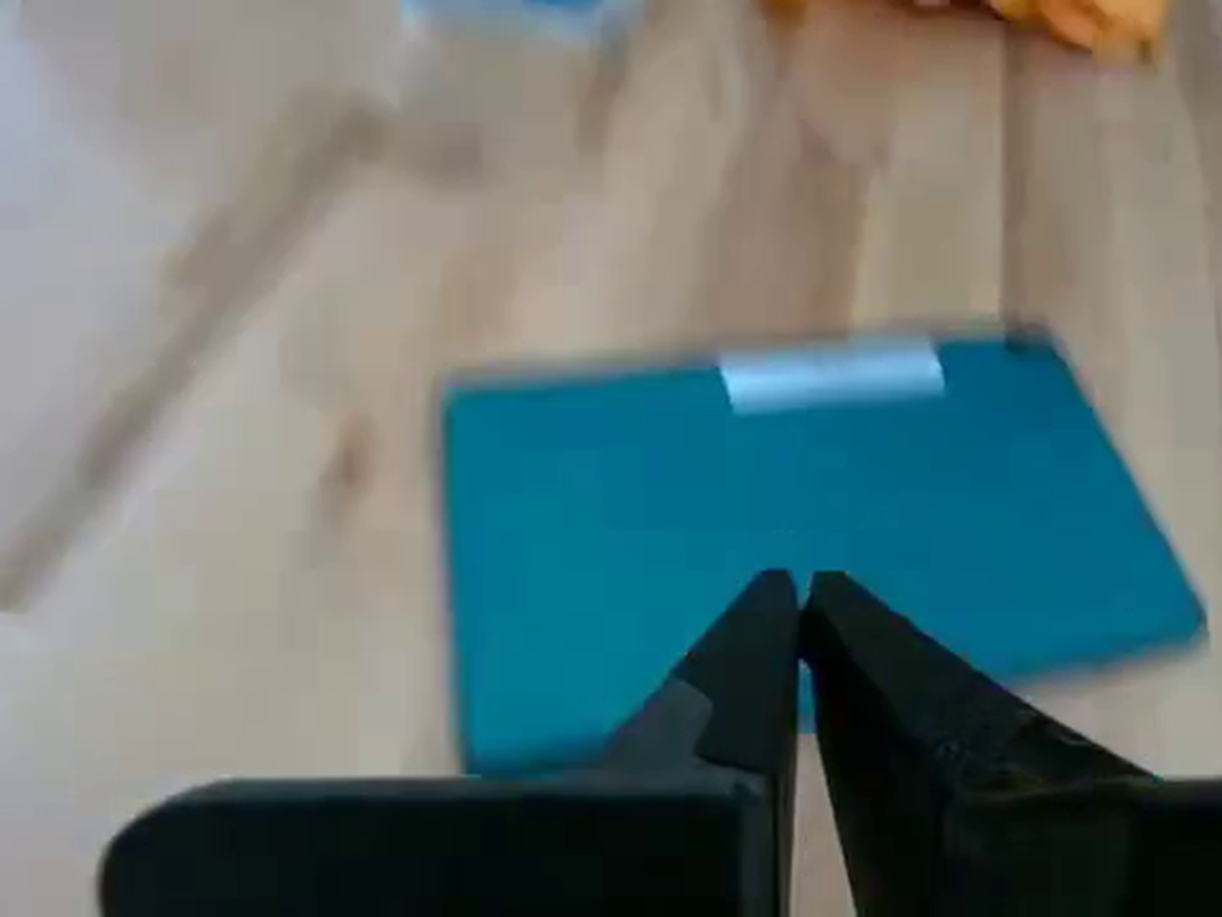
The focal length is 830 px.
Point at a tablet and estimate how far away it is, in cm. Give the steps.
Pixel: (800, 497)
Opposite edges: (450, 582), (1143, 503)
Size in the image = √((1143 - 450)² + (582 - 503)²) = 697 px
Real size ≈ 19.4 cm
Distance from the camera = focal length × real size / size in the image = 830 × 19.4 / 697 = 23.1 cm
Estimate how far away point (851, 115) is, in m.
0.320
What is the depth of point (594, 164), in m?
0.284
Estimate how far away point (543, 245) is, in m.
0.261
